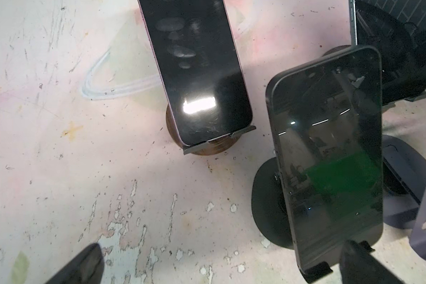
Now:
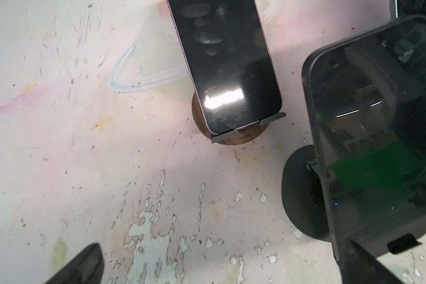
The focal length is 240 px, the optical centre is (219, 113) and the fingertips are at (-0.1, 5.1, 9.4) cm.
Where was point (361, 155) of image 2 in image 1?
[332, 161]
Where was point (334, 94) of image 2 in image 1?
[307, 104]
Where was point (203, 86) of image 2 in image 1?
[176, 98]
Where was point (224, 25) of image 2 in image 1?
[198, 40]
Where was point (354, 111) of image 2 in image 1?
[324, 120]
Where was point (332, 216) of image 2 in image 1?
[295, 226]
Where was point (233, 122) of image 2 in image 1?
[205, 134]
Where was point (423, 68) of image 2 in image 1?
[373, 92]
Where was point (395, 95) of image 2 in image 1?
[357, 109]
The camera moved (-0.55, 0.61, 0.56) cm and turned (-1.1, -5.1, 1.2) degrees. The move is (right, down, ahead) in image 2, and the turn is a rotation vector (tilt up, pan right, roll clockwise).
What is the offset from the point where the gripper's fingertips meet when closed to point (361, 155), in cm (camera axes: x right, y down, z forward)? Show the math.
Match in image 1: (332, 161)
Lens distortion: small
Without the rotation = (332, 161) rotated by (1.1, 5.1, -1.2) degrees = (360, 156)
Disparity in x = 360 - 361 = -1 px, too small to triangulate
Depth ≈ 13.9 cm
Right of the camera = (x - centre x) * depth / focal length = (361 - 219) * 13.9 / 240 = 8.2 cm
Down from the camera = (y - centre y) * depth / focal length = (155 - 113) * 13.9 / 240 = 2.4 cm
Offset = (right, down, depth) - fingertips = (8.2, 2.4, 13.9) - (-0.1, 5.1, 9.4) = (8.3, -2.7, 4.5) cm
Would closing now pinch that exact spot? no
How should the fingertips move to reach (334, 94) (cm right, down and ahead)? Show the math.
Match in image 1: (307, 104)
Lens distortion: small
Without the rotation = (307, 104) rotated by (1.1, 5.1, -1.2) degrees = (332, 97)
Disparity in y = 97 - 94 = 3 px, too small to triangulate
Depth ≈ 12.4 cm
Right of the camera = (x - centre x) * depth / focal length = (334 - 219) * 12.4 / 240 = 5.9 cm
Down from the camera = (y - centre y) * depth / focal length = (94 - 113) * 12.4 / 240 = -1.0 cm
Offset = (right, down, depth) - fingertips = (5.9, -1.0, 12.4) - (-0.1, 5.1, 9.4) = (6.0, -6.1, 3.0) cm
Would closing now pinch that exact spot? no
